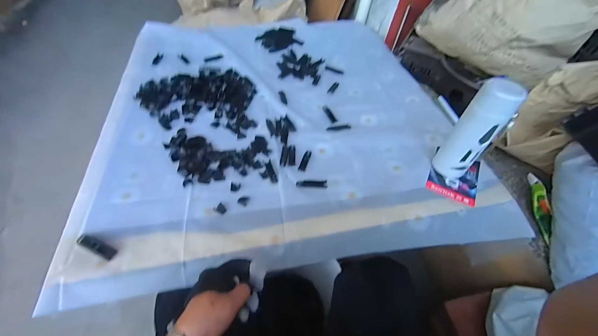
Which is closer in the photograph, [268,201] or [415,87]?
[268,201]

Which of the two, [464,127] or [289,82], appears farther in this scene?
[289,82]

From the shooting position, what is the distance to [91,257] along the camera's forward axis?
42.9 centimetres

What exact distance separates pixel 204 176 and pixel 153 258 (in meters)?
0.182

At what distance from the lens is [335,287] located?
0.558 m

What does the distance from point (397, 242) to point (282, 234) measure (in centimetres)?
22.5

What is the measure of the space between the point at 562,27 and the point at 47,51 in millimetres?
2189

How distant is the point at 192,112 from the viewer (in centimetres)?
67.2

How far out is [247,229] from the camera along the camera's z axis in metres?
0.478

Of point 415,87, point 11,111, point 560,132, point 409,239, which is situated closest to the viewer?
point 409,239

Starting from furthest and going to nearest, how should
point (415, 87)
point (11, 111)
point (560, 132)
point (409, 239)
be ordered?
1. point (11, 111)
2. point (415, 87)
3. point (560, 132)
4. point (409, 239)

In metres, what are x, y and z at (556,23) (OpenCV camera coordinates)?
(0.621, -0.349, 0.616)

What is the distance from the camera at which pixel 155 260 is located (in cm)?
43.6

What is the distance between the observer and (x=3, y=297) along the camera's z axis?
788 millimetres

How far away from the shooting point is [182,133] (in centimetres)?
61.8

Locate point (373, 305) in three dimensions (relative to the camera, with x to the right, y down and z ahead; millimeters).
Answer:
(149, 276, 513)

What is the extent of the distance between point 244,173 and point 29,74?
144.0 centimetres

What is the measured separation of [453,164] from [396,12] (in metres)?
0.735

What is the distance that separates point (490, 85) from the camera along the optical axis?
450 mm

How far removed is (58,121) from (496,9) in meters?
1.753

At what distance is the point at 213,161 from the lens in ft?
1.858

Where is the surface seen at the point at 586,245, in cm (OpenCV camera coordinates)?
(55.5, 14.9, 49.2)

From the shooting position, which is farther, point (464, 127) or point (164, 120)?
point (164, 120)
